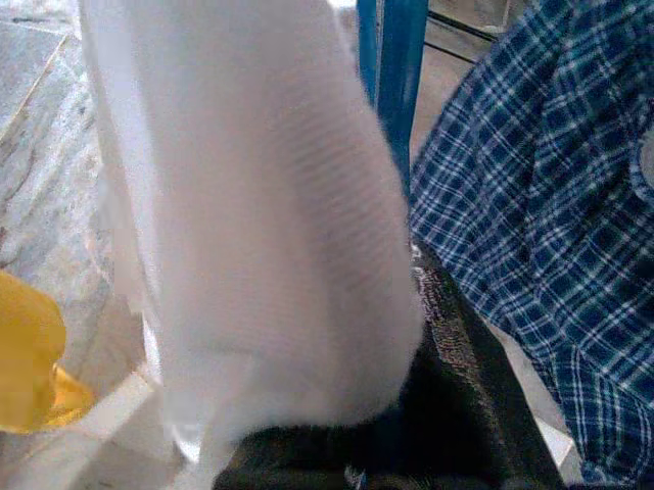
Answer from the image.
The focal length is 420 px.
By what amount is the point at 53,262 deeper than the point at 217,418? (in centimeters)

67.8

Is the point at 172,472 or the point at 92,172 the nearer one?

point at 172,472

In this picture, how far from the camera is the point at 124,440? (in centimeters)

64.8

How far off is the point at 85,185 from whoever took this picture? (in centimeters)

82.0

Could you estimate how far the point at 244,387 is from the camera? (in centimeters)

6.4

